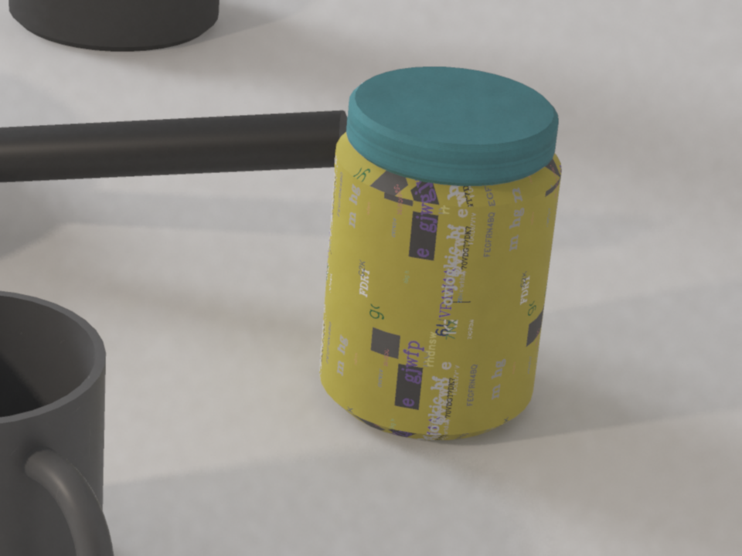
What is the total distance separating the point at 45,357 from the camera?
0.642m

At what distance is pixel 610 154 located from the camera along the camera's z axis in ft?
3.176

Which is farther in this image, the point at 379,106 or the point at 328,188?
the point at 328,188

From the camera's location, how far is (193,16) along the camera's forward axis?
1.044 meters

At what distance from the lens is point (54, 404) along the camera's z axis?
58.4 centimetres

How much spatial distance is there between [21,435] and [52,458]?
0.037ft

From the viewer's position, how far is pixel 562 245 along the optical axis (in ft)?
2.884

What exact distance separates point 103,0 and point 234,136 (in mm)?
249

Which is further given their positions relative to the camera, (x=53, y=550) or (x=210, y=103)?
(x=210, y=103)

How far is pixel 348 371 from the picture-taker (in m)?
0.728

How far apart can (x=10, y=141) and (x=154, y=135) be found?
5.8 cm

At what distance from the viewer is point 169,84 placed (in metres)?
1.003

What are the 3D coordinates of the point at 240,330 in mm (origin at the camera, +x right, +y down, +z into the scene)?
(-49, 20, 793)

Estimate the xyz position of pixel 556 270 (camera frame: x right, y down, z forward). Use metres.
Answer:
(0.076, -0.003, 0.858)

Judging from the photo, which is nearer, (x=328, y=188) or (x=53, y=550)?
(x=53, y=550)

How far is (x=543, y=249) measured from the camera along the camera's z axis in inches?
28.14

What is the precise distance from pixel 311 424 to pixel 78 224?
176 millimetres
